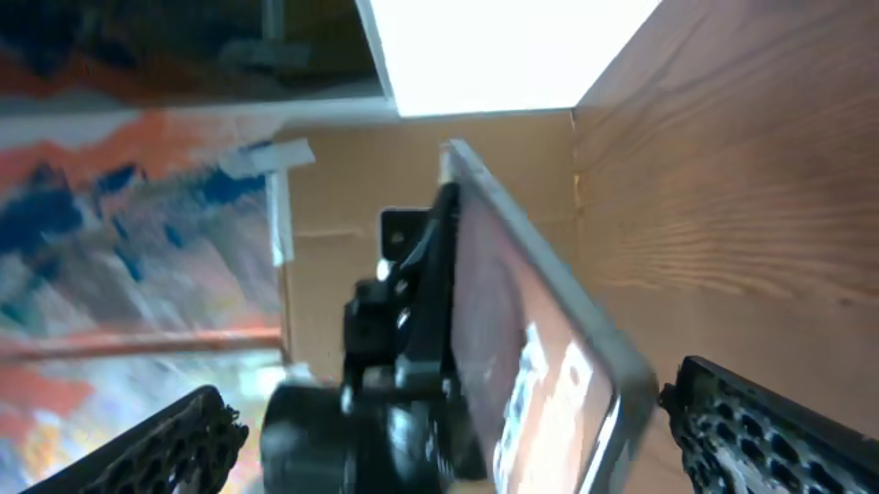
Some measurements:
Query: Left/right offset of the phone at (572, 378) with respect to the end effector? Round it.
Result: right: 3 cm
